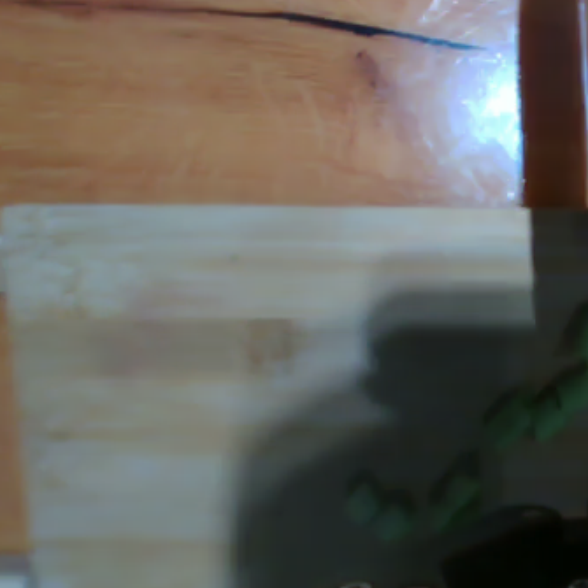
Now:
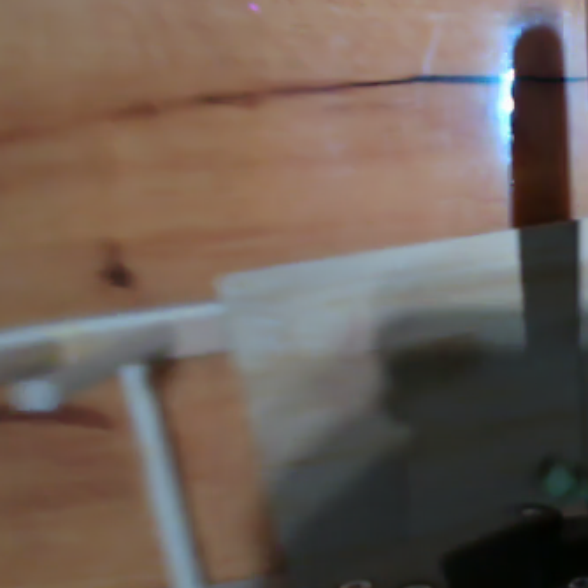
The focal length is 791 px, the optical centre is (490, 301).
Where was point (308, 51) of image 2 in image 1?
out of view
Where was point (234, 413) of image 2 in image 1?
[11, 369]
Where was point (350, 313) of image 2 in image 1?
[151, 272]
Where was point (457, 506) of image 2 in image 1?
[249, 517]
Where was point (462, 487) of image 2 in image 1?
[258, 496]
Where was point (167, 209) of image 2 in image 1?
out of view
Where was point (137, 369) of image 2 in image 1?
out of view
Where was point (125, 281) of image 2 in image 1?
out of view
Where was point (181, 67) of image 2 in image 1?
out of view
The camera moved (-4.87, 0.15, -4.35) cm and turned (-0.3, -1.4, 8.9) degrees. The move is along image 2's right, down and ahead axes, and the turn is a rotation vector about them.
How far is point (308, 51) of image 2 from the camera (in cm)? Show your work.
In image 1: out of view, so can't triangulate
Depth ≈ 30.1 cm
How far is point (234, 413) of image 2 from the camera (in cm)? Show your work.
In image 1: (11, 369)
Lens distortion: small
With the camera's turn undone = (11, 369) rotated by (0.3, 1.4, -8.9) degrees = (53, 435)
Parallax in x = 53 - 234 = -181 px
Pixels from centre = 53 - 490 = -437 px
Depth = (focal length × move right - pixels from centre × move ahead) / parallax = (791 × (-4.87) - (-437) × (-4.35)) / (-181) = (-3852.17 - 1900.95) / (-181) = -5753.12 / (-181) = 31.8 cm
